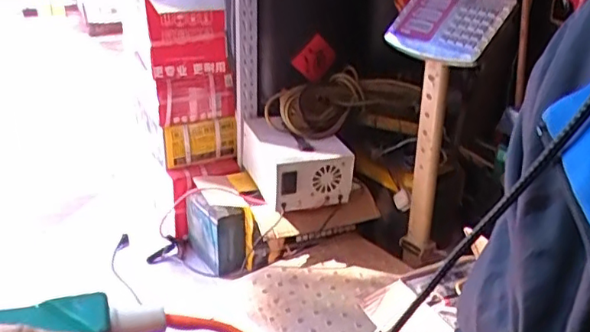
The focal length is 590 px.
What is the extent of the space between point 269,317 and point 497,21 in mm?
726

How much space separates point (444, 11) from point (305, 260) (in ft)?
2.027

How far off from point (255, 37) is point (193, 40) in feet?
0.500

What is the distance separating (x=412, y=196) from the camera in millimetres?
1361

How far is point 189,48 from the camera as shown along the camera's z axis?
143.1 cm

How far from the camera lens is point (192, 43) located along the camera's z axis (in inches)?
56.11

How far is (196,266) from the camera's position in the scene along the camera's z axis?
4.813 ft

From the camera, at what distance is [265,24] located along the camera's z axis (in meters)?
1.486

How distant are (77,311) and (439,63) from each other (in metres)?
1.082

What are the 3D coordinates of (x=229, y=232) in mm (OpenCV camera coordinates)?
(-161, 165, 1451)

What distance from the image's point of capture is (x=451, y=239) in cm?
155.3

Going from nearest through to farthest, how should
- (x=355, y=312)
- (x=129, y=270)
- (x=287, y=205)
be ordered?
(x=355, y=312) < (x=287, y=205) < (x=129, y=270)

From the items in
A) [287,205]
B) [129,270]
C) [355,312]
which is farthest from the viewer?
[129,270]

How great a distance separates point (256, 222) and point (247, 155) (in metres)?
0.222

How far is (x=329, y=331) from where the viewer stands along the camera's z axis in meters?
1.157

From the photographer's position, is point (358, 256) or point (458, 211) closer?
point (358, 256)

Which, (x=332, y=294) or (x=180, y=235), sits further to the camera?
(x=180, y=235)

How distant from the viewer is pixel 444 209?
1.530 m

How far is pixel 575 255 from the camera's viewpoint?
26.6 centimetres

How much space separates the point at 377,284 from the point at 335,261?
11.6cm

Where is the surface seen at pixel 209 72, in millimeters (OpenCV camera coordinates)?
(-218, -238, 1497)

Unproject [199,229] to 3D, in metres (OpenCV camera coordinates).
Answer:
(-0.247, 0.162, 1.519)

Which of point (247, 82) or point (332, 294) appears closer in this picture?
point (332, 294)
